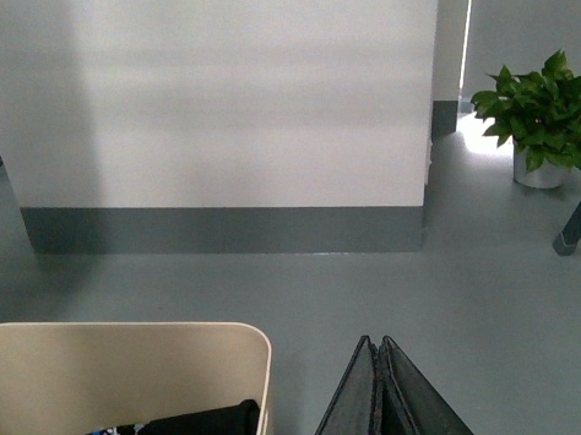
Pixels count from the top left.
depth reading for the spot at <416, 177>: 102.1cm
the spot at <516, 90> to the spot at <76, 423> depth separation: 64.1cm
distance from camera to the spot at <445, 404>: 7.4cm
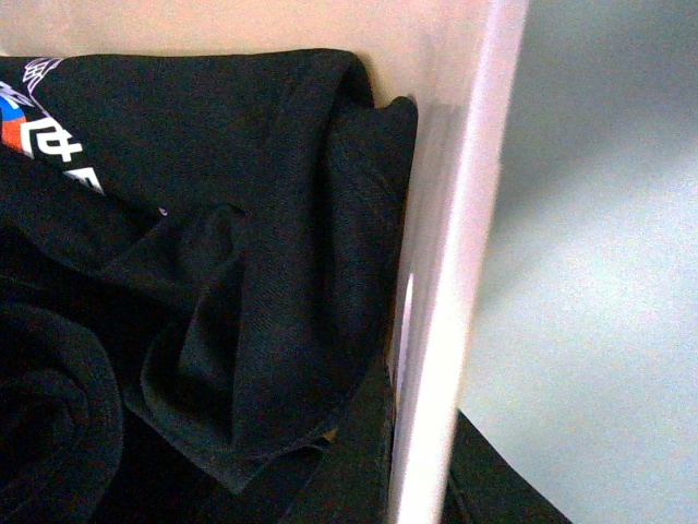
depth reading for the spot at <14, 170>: 21.0cm
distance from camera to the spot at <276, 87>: 15.4cm
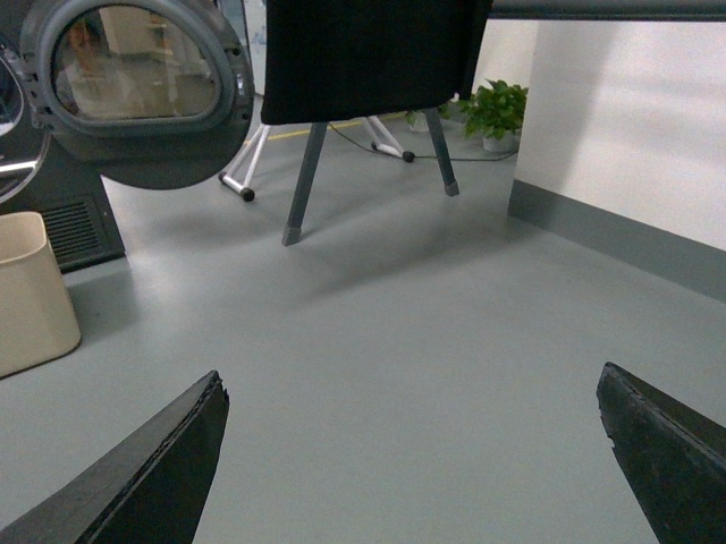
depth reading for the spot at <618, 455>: 9.3cm
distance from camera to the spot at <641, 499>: 8.5cm
